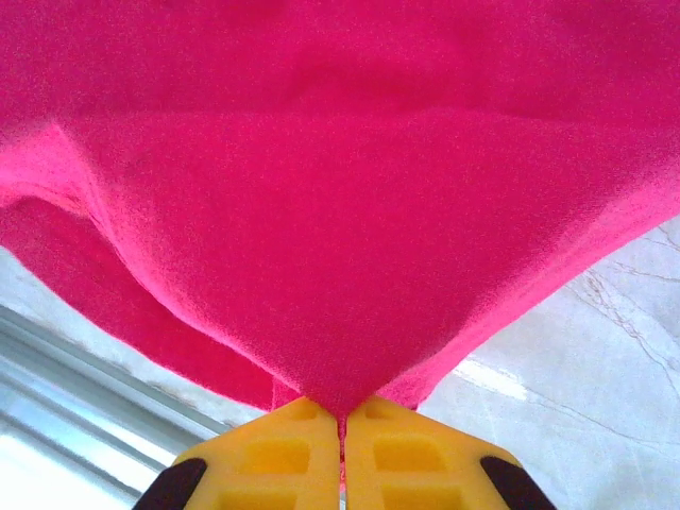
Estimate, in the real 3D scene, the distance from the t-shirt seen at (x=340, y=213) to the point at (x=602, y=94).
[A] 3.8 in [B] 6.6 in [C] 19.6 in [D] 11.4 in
A
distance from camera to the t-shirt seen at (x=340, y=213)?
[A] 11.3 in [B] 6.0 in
B
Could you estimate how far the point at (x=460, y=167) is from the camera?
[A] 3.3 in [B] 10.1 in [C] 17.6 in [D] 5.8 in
D
